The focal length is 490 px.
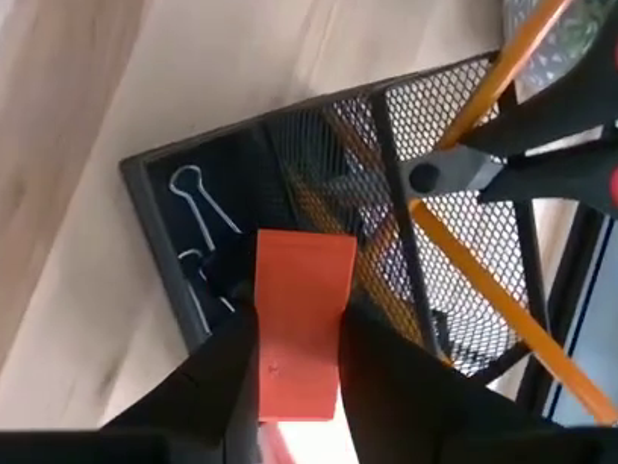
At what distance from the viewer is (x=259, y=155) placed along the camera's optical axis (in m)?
0.194

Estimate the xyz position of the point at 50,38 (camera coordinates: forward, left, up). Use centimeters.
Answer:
(16.9, 9.3, 7.0)

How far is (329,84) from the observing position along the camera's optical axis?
239 mm

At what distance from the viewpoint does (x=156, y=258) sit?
19.6cm

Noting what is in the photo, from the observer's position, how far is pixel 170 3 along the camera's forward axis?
19.2cm

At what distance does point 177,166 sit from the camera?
19.3cm

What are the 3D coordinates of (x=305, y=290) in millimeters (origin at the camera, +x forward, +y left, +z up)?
(106, 1, -13)

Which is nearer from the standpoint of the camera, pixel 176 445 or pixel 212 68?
pixel 176 445

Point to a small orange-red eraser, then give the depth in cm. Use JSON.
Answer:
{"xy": [302, 323], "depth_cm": 10.8}

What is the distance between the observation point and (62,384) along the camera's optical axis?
18.2 centimetres

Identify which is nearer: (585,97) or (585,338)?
(585,97)

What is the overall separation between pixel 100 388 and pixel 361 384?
0.477 feet

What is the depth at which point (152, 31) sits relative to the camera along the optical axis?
0.189 meters

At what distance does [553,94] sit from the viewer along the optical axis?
0.150 metres

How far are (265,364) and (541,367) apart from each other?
12.14 inches

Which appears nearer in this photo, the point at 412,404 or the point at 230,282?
the point at 412,404

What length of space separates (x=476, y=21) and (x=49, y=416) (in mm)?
294

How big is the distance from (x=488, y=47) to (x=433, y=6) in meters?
0.048
